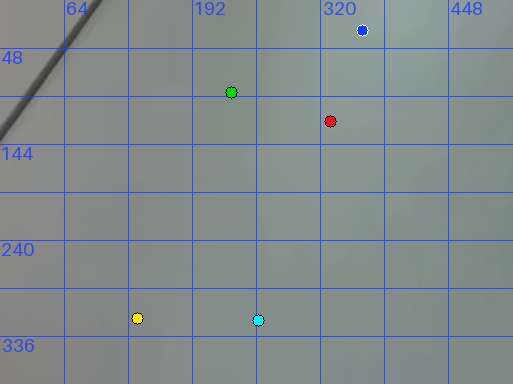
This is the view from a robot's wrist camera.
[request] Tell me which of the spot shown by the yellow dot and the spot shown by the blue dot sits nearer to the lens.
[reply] the spot shown by the yellow dot
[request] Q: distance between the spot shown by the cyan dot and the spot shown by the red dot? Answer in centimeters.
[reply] approx. 13.7 centimeters
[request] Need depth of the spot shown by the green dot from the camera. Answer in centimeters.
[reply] approx. 67.1 centimeters
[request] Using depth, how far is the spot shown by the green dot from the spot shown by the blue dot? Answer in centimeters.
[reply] approx. 9.8 centimeters
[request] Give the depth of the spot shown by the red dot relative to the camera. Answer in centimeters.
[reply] approx. 67.4 centimeters
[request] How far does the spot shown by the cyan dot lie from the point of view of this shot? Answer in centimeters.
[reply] approx. 60.3 centimeters
